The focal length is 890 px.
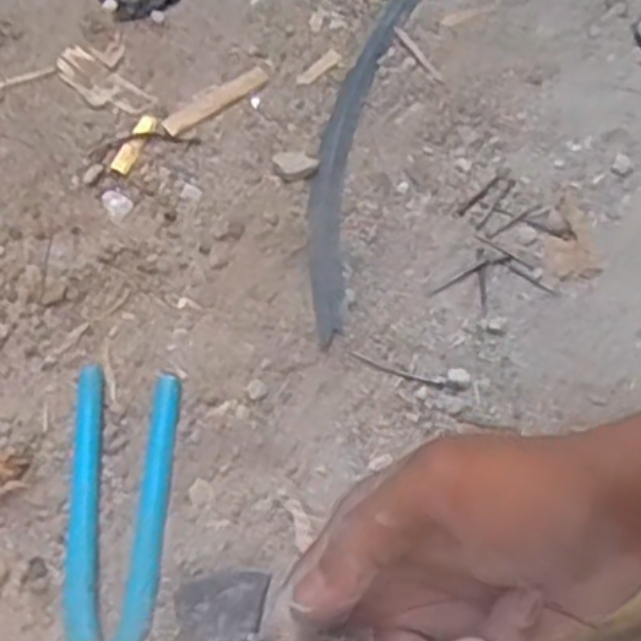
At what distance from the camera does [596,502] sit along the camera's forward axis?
0.27 m

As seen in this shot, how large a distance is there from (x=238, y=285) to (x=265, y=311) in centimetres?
3.0

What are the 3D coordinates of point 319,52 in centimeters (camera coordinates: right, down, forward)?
(-0.1, -21.7, 73.5)

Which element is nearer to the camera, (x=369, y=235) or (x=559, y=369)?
(x=559, y=369)

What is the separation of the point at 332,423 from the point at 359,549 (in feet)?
1.02

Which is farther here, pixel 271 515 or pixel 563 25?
pixel 563 25

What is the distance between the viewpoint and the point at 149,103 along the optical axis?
0.72m

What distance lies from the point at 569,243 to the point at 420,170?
4.92 inches

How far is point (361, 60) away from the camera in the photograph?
0.73 metres

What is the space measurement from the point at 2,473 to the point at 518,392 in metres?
0.32

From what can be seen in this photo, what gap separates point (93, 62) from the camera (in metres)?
0.74

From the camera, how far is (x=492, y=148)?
0.68m

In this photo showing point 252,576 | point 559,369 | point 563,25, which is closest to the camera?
point 252,576

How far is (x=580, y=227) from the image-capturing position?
0.65 meters

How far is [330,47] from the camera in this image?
743 mm

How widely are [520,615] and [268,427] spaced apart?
30.5 cm

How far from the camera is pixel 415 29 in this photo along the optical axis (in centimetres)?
75.5

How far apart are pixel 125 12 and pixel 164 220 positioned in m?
0.23

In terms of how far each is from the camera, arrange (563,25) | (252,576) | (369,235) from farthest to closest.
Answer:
(563,25) > (369,235) > (252,576)

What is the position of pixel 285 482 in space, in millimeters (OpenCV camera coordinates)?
(-21, 101, 552)

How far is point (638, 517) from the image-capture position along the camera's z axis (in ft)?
0.92

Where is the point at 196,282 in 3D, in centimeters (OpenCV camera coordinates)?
(-8.7, -2.6, 63.2)

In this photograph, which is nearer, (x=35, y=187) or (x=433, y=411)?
(x=433, y=411)
